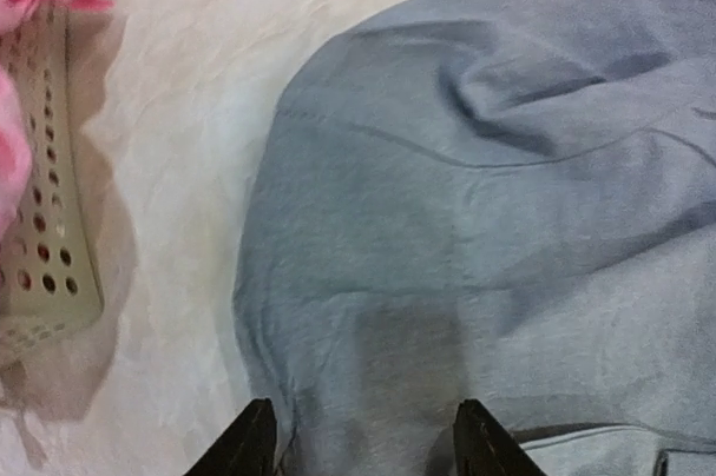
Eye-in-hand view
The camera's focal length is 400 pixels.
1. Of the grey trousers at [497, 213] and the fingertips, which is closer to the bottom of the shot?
the fingertips
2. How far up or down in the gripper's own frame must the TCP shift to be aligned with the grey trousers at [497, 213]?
up 27 mm
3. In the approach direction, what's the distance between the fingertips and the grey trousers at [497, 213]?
68 mm
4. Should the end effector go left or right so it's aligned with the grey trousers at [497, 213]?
right
